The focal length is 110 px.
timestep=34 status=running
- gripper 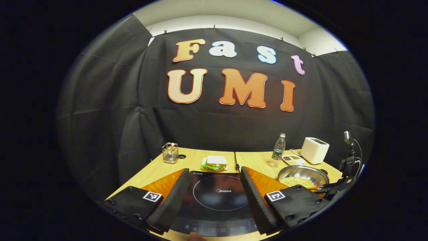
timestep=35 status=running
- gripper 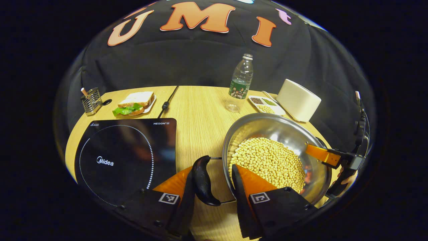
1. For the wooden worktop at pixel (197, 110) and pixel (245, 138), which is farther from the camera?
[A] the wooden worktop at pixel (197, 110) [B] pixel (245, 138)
A
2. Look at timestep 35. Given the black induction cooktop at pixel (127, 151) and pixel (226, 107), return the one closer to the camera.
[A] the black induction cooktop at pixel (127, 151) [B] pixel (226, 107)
A
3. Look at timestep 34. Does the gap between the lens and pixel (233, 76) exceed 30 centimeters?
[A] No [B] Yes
B
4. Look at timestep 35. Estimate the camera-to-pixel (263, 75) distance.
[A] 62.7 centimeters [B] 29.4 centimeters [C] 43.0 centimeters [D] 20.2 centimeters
A
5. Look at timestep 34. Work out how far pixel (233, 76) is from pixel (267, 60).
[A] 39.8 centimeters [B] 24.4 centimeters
A
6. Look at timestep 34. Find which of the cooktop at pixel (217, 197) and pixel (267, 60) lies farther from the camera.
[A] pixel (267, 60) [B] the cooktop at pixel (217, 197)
A
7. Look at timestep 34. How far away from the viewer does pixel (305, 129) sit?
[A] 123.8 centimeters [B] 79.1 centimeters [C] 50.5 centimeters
B
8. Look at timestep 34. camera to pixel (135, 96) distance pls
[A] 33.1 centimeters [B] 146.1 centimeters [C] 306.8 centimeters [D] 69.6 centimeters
D
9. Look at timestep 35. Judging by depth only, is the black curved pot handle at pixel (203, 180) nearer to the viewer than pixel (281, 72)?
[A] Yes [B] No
A
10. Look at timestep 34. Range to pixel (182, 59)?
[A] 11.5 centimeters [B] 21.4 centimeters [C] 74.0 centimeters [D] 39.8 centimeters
C
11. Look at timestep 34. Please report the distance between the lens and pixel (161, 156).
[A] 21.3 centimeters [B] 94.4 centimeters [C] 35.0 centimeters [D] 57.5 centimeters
D
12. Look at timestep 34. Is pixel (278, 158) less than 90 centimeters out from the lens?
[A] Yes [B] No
A
